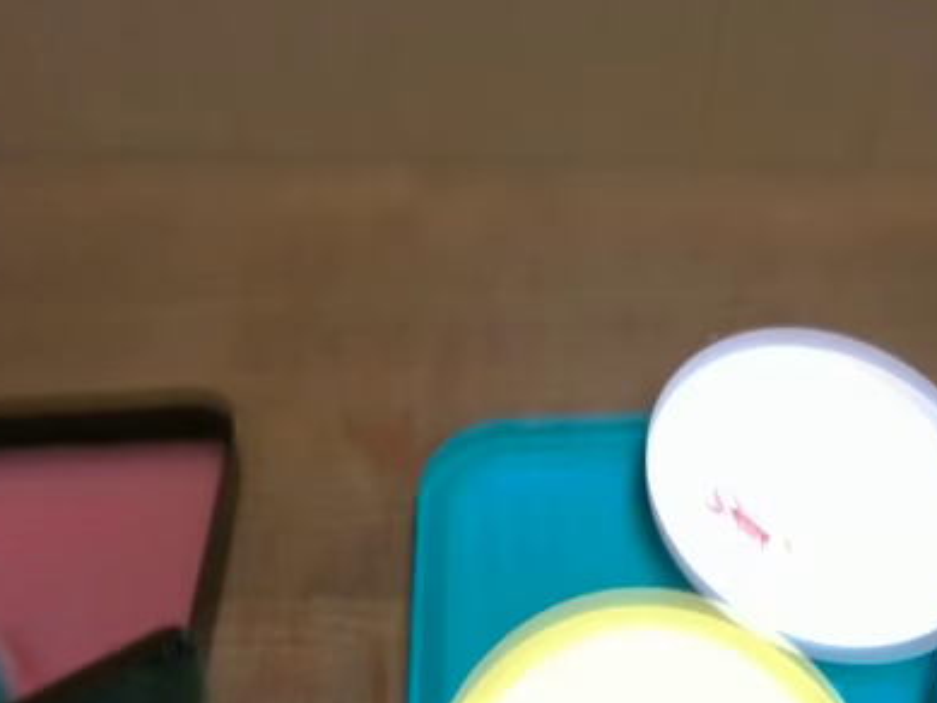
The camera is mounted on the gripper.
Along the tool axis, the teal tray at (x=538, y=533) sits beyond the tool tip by 26 cm.
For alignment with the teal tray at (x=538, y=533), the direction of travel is left.
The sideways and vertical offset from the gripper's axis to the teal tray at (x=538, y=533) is 2 cm to the left and 17 cm down.
